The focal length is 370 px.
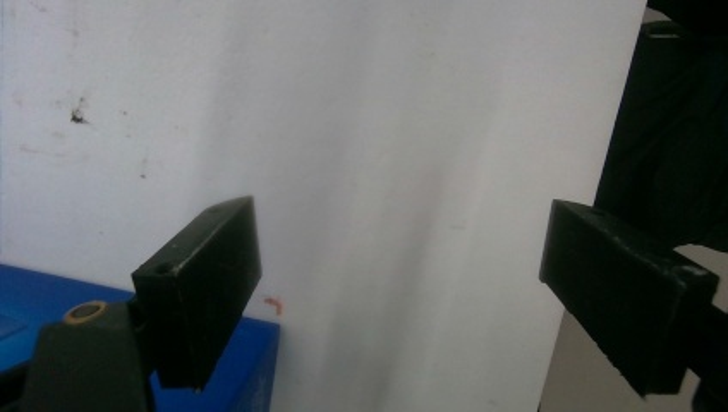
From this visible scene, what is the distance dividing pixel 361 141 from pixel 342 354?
11.1cm

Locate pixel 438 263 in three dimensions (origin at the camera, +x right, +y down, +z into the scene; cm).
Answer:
(3.7, 2.9, 18.7)

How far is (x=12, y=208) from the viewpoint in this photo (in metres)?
0.19

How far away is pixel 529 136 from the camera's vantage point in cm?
17.6

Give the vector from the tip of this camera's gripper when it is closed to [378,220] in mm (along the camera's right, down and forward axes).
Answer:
(-3, 0, 71)

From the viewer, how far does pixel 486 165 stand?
0.587 feet

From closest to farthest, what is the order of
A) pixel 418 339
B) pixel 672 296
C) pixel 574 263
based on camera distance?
1. pixel 672 296
2. pixel 574 263
3. pixel 418 339

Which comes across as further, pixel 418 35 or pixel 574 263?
pixel 418 35

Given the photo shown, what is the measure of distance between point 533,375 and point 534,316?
0.03 m

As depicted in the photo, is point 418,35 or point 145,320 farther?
point 418,35

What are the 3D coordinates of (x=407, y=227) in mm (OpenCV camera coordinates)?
(21, 10, 185)

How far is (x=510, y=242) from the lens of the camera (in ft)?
0.60

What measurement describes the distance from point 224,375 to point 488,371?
0.429ft

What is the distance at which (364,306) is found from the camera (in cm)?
19.1

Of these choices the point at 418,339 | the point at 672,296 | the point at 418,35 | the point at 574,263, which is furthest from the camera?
the point at 418,339

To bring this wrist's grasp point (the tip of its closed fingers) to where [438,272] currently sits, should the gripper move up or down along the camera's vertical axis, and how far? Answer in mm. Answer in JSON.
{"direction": "down", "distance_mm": 26}

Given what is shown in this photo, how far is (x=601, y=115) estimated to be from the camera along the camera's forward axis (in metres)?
0.17

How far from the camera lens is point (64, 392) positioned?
48 millimetres

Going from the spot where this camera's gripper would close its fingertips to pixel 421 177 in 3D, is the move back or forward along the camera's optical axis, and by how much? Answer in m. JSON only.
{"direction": "forward", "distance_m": 0.067}

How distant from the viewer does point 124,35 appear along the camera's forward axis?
178 millimetres

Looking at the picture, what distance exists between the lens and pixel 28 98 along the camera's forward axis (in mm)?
185

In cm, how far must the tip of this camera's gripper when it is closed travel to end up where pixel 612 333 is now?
5.9

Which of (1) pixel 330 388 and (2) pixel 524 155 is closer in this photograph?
(2) pixel 524 155

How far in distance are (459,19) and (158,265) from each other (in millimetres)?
162

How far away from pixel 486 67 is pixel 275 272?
143 mm

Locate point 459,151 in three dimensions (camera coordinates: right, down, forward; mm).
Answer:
(45, -26, 179)
